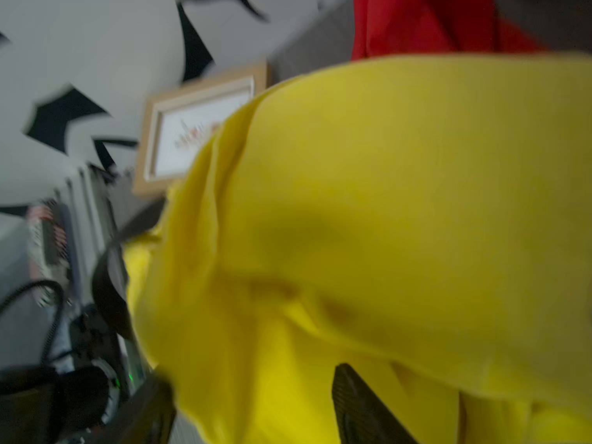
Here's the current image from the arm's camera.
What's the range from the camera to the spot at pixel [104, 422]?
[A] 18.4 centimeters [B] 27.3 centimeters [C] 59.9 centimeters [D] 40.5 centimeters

B

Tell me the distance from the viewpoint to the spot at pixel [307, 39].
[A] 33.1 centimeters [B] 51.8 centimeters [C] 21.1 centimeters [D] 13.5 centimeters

A

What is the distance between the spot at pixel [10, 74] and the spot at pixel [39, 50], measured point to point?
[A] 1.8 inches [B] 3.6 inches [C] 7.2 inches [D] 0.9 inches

A

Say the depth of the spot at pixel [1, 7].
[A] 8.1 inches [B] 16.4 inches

A

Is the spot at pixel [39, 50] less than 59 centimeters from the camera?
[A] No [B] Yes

B

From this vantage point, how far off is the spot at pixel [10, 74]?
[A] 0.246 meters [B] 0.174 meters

A

